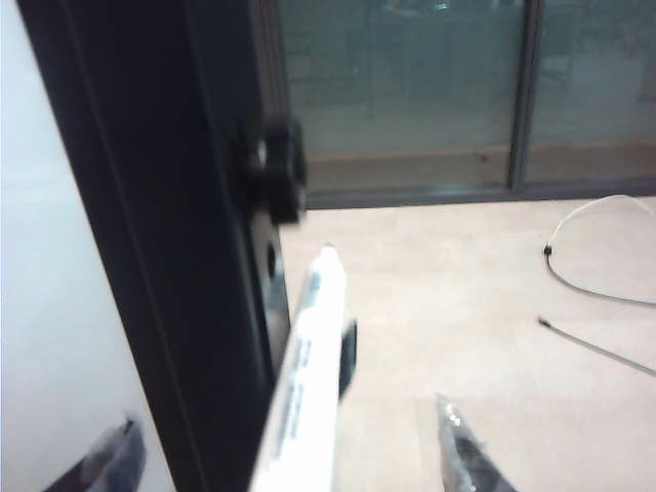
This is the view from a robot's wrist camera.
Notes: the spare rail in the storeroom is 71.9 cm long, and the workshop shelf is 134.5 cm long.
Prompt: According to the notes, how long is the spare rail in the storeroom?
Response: 71.9 cm

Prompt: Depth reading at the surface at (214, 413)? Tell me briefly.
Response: The camera is 4.2 inches from the surface at (214, 413).

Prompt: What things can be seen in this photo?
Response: There is a white pen-like object, a dark upright panel with a knob, some cables, glass panes and two gripper fingertips.

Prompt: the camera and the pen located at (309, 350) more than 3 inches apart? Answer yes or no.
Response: yes

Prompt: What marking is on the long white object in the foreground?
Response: Blurry bluish-grey print along its side

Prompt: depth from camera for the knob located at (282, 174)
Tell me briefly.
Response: About 3.5 inches.

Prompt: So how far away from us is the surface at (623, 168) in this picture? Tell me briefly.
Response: About 80.8 inches from the camera.

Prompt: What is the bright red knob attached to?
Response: The knob is black, not red; it's on the dark upright panel.

